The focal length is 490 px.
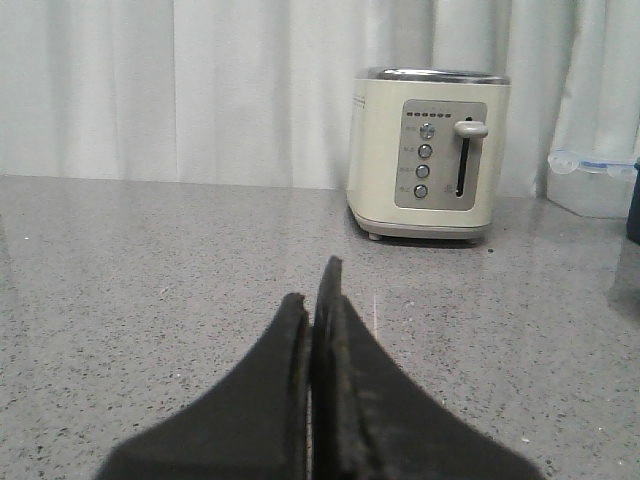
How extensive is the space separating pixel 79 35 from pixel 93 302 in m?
0.50

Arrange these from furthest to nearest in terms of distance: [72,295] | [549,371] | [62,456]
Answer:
[72,295] → [549,371] → [62,456]

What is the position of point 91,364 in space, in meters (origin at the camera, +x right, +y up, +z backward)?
(-0.136, -0.087, -0.294)

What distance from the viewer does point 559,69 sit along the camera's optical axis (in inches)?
28.62

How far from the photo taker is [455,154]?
490 millimetres

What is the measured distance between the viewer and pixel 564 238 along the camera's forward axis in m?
0.57

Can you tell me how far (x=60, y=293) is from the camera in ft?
1.26

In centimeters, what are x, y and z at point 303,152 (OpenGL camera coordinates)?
(-2.7, 10.2, -76.2)

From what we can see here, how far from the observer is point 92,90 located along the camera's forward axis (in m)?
0.73

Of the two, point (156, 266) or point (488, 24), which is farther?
point (488, 24)

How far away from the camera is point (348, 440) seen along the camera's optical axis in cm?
6.7

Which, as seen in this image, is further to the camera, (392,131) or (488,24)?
(488,24)

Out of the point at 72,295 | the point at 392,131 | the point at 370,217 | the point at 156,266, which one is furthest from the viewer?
the point at 370,217

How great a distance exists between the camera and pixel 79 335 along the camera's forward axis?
325mm

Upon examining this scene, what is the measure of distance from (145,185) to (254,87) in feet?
0.73

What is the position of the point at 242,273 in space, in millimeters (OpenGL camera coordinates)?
(-69, -49, -434)

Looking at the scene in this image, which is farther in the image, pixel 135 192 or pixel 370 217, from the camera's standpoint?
pixel 135 192

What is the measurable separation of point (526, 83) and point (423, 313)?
0.49 meters

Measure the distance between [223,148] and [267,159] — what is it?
6.9cm

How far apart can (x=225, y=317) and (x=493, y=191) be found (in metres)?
0.32

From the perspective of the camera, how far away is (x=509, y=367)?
1.012 feet

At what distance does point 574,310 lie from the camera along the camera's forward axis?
39.0 cm

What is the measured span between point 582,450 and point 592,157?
0.55 metres
